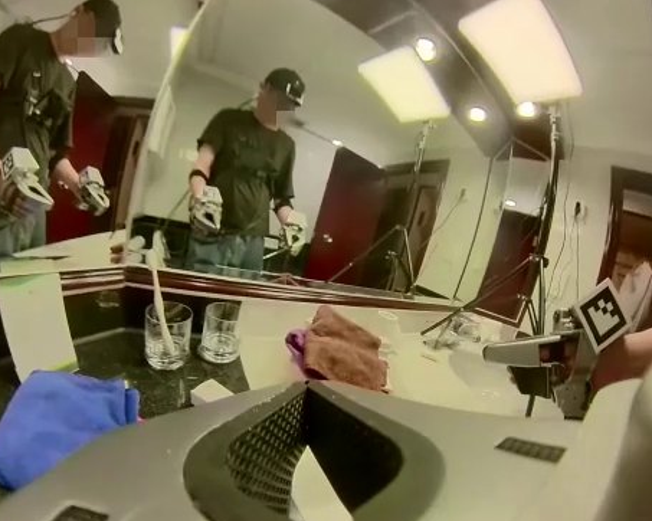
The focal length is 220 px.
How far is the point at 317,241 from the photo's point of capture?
6.638 ft

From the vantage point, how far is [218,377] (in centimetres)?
30.6

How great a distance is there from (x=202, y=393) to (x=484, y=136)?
1.816 metres

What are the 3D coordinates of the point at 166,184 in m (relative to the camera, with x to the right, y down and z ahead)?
(-1.200, -0.594, 1.355)

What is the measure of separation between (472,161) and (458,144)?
19.2 cm

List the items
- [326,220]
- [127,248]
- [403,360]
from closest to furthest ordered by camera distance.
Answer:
[127,248]
[403,360]
[326,220]

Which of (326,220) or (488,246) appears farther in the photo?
(326,220)

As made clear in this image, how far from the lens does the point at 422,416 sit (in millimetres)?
63

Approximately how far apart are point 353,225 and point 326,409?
2.163 metres

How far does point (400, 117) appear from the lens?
1059mm

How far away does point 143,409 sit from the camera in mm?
188

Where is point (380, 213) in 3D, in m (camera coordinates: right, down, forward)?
(0.594, -0.508, 2.313)

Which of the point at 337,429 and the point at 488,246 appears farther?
the point at 488,246

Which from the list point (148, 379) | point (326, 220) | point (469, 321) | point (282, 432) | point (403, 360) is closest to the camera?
point (282, 432)

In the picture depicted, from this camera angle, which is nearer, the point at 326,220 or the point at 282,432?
the point at 282,432

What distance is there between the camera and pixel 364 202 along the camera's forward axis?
2.198 metres

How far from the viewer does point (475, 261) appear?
140.6 cm

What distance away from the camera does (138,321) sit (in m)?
0.323

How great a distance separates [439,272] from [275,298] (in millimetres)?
1505

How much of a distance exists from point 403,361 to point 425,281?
4.164 feet

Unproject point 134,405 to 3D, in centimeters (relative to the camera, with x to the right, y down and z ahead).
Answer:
(-21.6, 16.6, 16.2)

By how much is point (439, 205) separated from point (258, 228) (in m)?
1.461

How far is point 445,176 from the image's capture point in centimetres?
166.5
